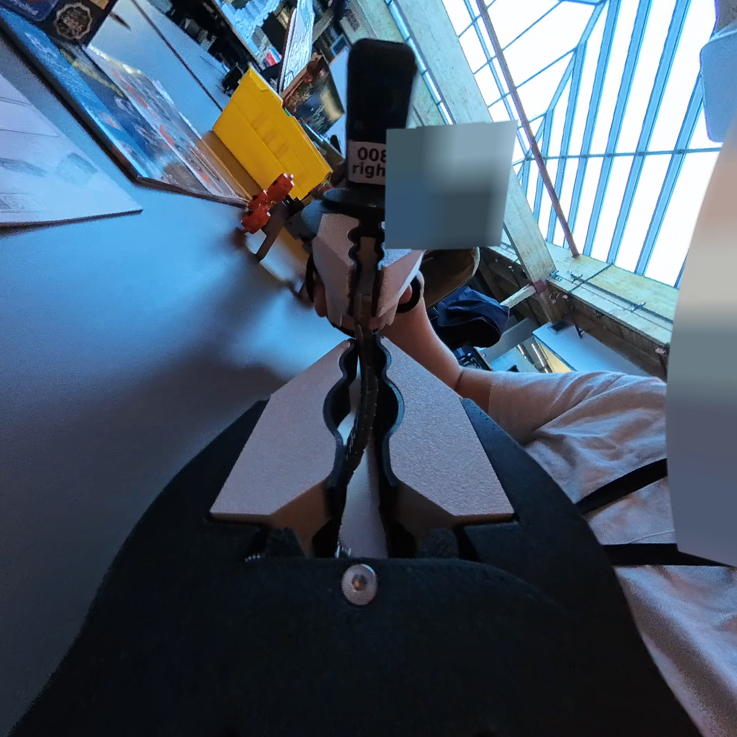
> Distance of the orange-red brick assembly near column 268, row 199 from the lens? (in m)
0.356 metres.
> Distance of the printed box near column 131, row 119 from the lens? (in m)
0.272 metres.
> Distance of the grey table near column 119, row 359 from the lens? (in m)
0.140 metres.
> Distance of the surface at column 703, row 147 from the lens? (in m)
4.072 metres.
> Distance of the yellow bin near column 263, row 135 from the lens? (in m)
0.473 metres.
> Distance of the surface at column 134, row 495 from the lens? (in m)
0.114 metres.
